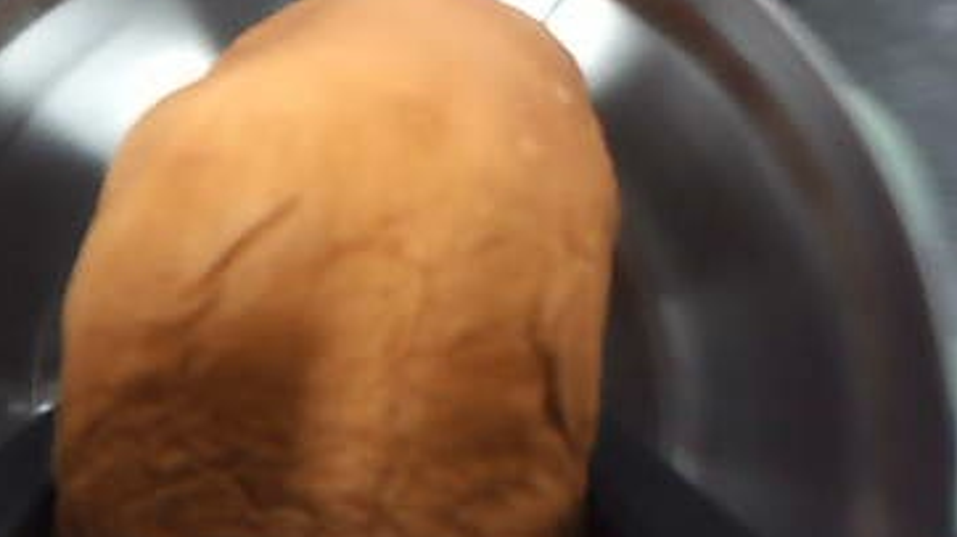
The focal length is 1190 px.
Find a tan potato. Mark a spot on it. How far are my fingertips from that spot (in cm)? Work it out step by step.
Where the fingertips would meet: at (313, 428), depth ≈ 12.3 cm
Tan potato: at (339, 297), depth ≈ 9.4 cm
Forward = object depth − fingertip depth = 9.4 − 12.3 = -2.9 cm
Right of the fingertips ≈ 0.2 cm
Down from the fingertips ≈ -1.7 cm
Total distance = √(forward² + right² + down²) = √((-2.9)² + 0.2² + (-1.7)²) = 3.4 cm
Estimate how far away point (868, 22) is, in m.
0.28
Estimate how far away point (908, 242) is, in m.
0.14
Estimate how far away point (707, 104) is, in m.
0.15
